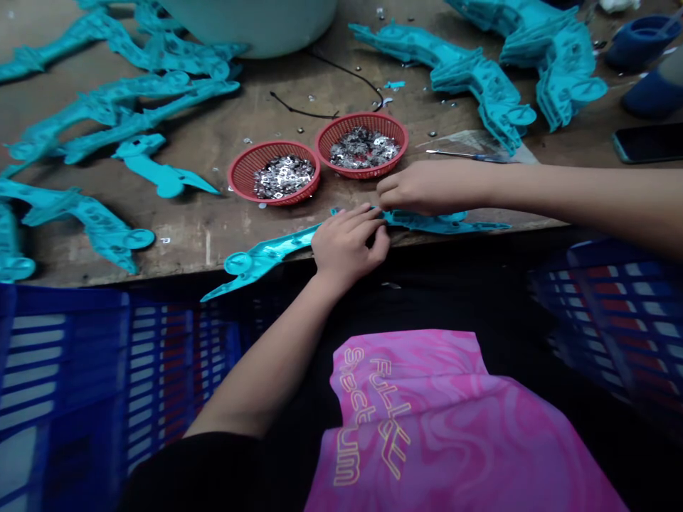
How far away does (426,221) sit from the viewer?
0.318 m

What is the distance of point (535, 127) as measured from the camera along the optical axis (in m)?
0.316

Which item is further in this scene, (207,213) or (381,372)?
(207,213)

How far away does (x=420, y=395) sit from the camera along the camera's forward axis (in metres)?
0.193

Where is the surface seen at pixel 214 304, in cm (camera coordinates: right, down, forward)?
(-31.4, 16.1, 64.6)

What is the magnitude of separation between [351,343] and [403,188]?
244 mm

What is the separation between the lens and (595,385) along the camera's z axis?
31.4 cm

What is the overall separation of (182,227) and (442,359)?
462 mm

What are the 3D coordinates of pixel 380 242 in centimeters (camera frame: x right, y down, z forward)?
(5.2, -2.2, 28.8)

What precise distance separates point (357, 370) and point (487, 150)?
1.453ft

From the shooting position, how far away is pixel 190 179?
413 mm

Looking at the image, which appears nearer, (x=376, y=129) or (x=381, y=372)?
(x=381, y=372)

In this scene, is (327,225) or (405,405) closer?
(405,405)

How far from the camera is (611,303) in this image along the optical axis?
262 millimetres

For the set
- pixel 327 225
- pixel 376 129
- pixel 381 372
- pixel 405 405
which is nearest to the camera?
pixel 405 405

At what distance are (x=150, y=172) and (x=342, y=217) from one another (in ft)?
1.174

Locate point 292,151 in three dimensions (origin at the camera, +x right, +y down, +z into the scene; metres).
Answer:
(-0.076, -0.225, 0.390)

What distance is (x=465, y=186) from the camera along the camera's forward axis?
0.206 metres

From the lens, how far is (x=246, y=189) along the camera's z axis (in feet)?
1.304

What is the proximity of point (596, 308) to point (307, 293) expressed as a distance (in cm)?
41.7

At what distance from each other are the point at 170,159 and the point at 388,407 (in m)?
0.597

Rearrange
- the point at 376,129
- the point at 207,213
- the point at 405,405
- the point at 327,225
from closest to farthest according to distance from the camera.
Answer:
the point at 405,405 < the point at 327,225 < the point at 376,129 < the point at 207,213

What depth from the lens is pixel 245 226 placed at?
0.392m
